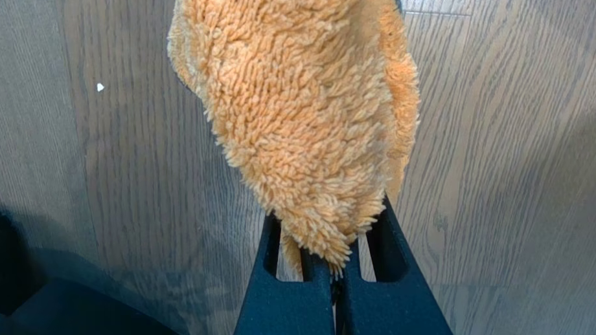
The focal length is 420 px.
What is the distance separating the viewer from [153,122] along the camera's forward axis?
41.2cm

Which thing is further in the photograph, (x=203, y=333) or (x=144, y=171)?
(x=203, y=333)

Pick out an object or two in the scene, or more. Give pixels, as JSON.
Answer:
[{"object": "cloth", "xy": [300, 93]}]

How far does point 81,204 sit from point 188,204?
11.9cm

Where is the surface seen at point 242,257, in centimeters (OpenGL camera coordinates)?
(-6.6, -10.5, -48.5)

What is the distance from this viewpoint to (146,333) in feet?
1.622

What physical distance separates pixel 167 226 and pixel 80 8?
0.237 metres

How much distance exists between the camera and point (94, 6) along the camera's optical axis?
364mm

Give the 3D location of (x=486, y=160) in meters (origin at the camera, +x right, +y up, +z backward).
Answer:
(0.193, 0.007, -0.433)

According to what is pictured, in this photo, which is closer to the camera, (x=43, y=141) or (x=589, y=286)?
(x=43, y=141)

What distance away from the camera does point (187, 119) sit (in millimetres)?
410

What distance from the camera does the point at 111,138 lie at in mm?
419

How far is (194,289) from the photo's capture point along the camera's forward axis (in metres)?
0.503

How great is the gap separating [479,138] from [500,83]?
0.187ft

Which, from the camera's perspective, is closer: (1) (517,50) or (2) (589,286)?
(1) (517,50)

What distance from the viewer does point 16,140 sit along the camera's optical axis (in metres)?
0.420

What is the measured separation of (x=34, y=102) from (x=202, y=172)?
17.7 centimetres

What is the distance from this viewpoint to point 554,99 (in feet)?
1.331
